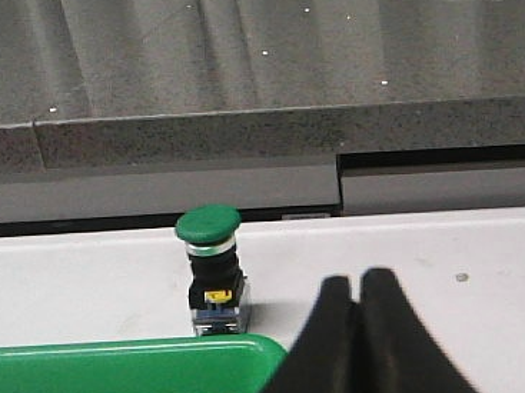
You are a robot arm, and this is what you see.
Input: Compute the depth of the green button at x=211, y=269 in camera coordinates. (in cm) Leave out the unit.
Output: 41.3
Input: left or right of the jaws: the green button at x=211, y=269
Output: left
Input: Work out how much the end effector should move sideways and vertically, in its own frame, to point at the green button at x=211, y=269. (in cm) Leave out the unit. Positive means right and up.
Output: (-8.7, -14.9)
